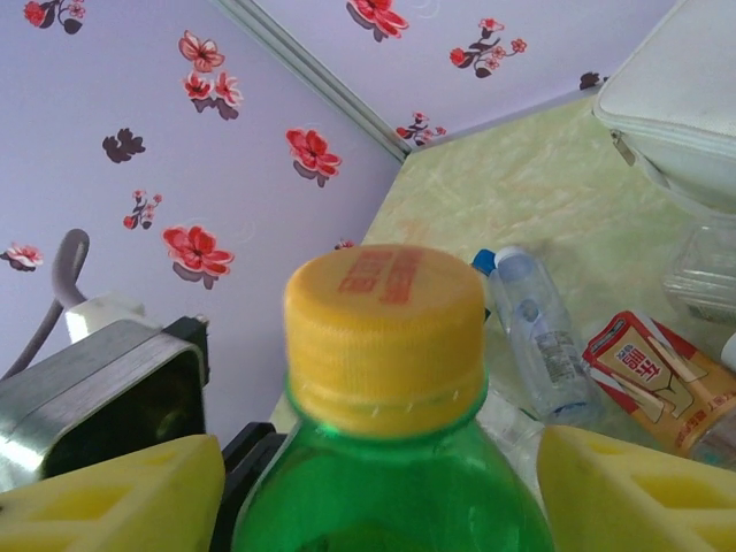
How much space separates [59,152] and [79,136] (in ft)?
0.119

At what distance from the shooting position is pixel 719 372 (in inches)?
10.00

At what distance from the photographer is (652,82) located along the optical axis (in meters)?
0.337

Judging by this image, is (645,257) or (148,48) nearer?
(645,257)

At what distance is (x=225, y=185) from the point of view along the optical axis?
751 millimetres

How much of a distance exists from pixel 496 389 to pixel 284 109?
25.06 inches

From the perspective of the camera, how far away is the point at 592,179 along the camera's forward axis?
466 millimetres

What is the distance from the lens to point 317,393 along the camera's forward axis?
0.078 metres

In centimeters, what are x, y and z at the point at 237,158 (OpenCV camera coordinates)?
(-22.7, -20.2, 75.8)

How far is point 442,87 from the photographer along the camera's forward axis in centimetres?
70.6

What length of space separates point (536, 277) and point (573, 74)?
1.090 ft

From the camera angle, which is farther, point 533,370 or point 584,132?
point 584,132

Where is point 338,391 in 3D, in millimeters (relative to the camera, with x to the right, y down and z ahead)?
(-6, 19, 76)

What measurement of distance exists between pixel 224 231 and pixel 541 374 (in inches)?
22.86

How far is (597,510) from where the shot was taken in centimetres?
6.9

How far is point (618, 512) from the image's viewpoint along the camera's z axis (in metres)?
0.063

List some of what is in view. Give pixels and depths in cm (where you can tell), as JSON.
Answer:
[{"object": "yellow cap", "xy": [383, 327], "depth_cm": 7.2}, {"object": "clear blue-capped bottle", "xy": [535, 334]}, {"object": "red-and-orange pack", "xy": [656, 380], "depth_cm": 26.6}]

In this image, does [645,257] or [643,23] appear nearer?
[645,257]
